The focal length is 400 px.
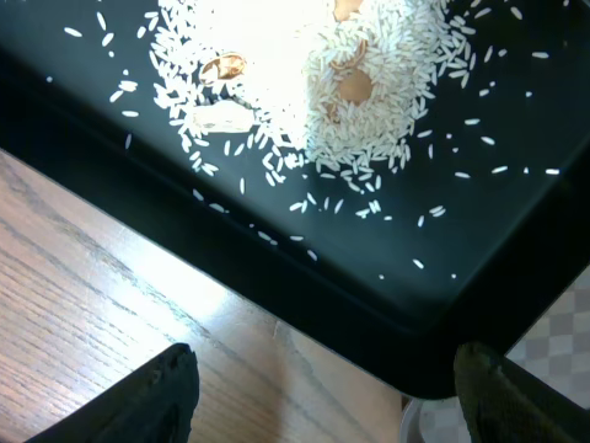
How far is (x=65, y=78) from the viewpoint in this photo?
0.177 metres

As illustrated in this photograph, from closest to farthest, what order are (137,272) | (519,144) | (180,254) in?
1. (180,254)
2. (519,144)
3. (137,272)

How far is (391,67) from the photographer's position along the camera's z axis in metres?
0.167

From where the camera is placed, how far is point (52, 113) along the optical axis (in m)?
0.179

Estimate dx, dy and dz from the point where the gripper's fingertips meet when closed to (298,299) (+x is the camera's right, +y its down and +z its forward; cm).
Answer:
(-0.4, 0.0, 8.1)

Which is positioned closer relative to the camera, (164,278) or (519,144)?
(519,144)

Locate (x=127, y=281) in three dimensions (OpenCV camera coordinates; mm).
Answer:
(-83, 30, 205)

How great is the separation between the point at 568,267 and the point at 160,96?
0.608ft

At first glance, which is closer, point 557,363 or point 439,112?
point 439,112

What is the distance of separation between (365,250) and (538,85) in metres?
0.107

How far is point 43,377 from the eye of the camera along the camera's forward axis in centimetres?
22.3

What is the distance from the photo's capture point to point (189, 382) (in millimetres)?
93

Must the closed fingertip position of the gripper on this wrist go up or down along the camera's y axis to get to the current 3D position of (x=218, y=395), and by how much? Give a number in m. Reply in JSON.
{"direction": "down", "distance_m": 0.062}

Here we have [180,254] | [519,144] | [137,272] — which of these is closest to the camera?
[180,254]

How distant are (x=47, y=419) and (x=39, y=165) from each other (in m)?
0.162

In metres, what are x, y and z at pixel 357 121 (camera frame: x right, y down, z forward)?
(0.027, -0.044, 0.174)

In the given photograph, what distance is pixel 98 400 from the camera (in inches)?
2.67

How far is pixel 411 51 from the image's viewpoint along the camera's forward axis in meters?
0.165

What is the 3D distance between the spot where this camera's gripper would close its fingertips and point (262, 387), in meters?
0.139

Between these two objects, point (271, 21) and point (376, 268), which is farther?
point (376, 268)

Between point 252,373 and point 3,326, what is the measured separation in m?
0.131

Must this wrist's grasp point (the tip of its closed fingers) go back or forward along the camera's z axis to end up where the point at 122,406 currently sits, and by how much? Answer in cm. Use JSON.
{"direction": "back", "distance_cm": 2.9}

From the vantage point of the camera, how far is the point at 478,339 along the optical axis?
17.5 cm

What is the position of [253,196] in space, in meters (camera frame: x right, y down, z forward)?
(-0.019, -0.012, 0.187)

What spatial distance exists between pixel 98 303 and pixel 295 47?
0.516ft

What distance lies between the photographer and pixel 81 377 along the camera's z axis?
0.728 ft
